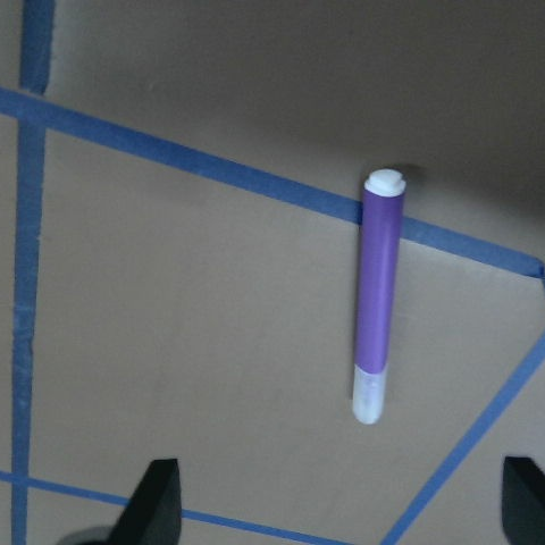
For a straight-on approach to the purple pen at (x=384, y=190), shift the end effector two centimetres right and eight centimetres up.
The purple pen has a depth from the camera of twenty centimetres.
